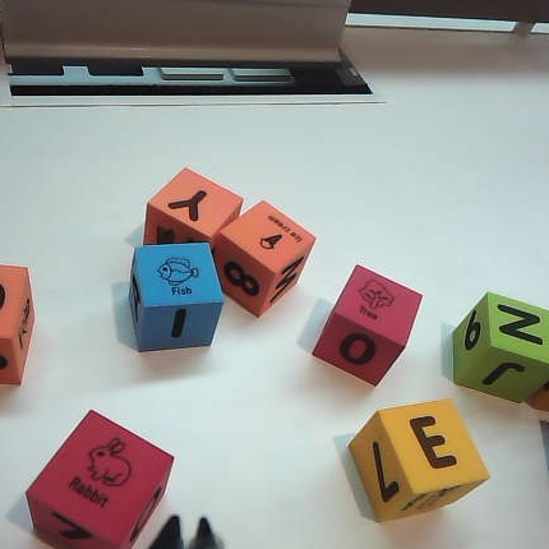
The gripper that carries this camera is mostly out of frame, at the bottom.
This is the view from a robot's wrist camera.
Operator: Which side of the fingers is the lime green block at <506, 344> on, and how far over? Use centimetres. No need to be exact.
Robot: About 18 cm right, I think.
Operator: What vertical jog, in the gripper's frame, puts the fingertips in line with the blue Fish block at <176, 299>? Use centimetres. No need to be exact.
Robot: You'd move 9 cm down.
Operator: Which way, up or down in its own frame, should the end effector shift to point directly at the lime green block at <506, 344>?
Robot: Shift down.
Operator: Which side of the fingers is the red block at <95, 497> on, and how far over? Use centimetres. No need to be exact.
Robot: About 6 cm left, I think.
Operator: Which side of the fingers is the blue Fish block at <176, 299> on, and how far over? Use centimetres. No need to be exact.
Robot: About 3 cm left, I think.
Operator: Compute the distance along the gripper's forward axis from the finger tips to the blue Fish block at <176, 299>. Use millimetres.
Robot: Something like 245 mm.
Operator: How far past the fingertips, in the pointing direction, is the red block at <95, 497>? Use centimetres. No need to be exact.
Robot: About 13 cm, forward only.
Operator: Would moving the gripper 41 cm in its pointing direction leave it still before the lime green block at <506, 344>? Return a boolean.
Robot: False
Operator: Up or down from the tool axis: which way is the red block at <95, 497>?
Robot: Shift down.
